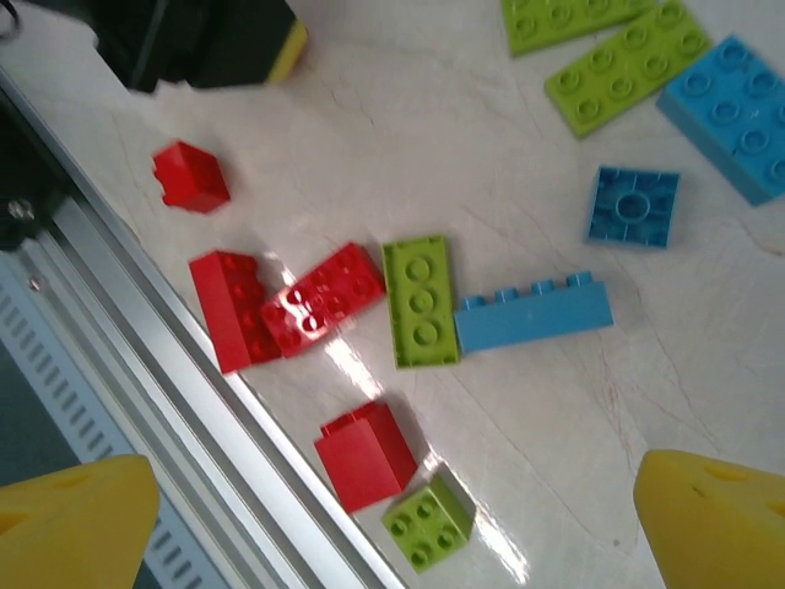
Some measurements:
For a robot that picked up the light blue plate seen at (736, 117), which way would it carry it to reach the long blue brick seen at (534, 319), left or right in the frame? left
In this wrist-camera shot, is the red block seen at (366, 454) to the right or the left of the light blue plate seen at (736, 117)? left
vertically in the picture, does the blue square seen at (633, 205) go down or up to reach the lime plate seen at (421, 301)? down
Pretend the robot grabs the blue square seen at (633, 205) and brings it to the red block seen at (366, 454). Does the gripper carry it left or right in the frame? left
With the lime square seen at (427, 515) as reference, answer right or left: where is the light blue plate seen at (736, 117) in the image? right
Given the location of the long blue brick seen at (534, 319), what camera-frame translation (left/right, up/down, forward/back) would bring the lime plate seen at (421, 301) to it? 4.5 cm right, 0.7 cm down, 3.7 cm back
Down or up in the picture: which way must the lime square seen at (427, 515) go to end up at the light blue plate seen at (736, 117)? up
If we drive the gripper forward 13 cm, do the fingertips stop short of the point where they'd be even with the red block seen at (366, 454)? nope
